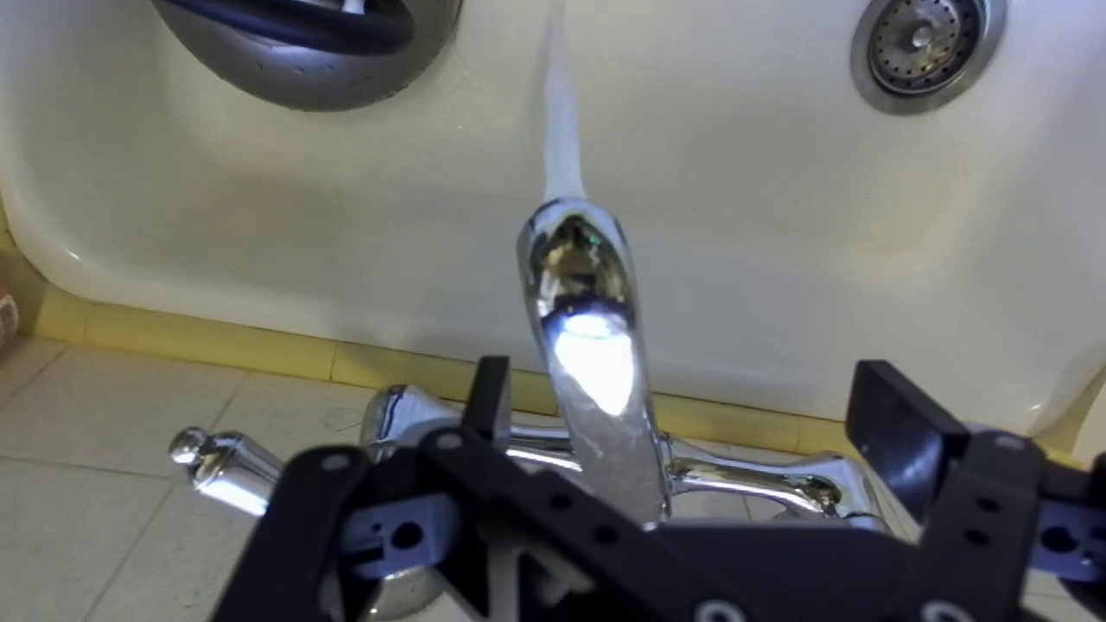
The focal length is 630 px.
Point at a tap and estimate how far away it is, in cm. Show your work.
Location: (574, 251)
Edge pixels: (548, 370), (645, 354)
Size in the image = sqrt((645 - 548)**2 + (370 - 354)**2) = 98 px
True size ~ 2.6 cm
Depth = focal length * true size / size in the image = 630 * 2.6 / 98 = 16.7 cm
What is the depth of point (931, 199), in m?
0.54
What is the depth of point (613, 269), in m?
0.15
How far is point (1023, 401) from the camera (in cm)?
46.9
